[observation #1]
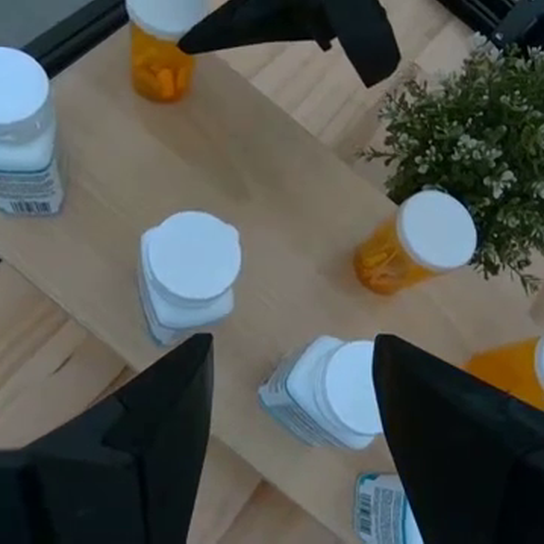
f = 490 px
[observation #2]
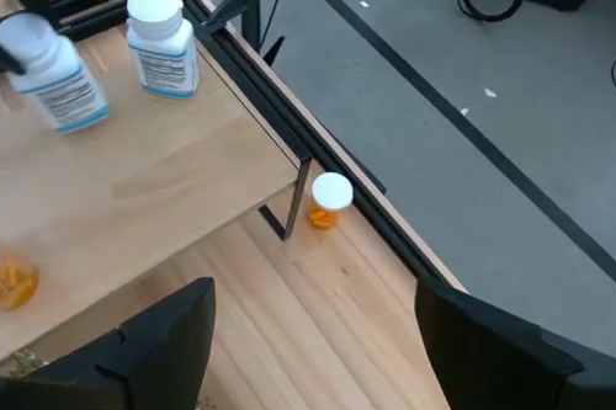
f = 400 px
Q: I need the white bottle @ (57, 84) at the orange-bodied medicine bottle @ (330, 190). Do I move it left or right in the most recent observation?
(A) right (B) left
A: (A) right
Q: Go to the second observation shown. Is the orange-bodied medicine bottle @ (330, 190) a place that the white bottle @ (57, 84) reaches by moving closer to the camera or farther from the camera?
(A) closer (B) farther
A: (B) farther
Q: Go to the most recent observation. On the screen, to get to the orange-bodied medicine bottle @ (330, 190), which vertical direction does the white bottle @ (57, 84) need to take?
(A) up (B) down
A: (B) down
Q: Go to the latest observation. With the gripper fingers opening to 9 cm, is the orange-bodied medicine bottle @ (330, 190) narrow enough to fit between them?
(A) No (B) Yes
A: (B) Yes
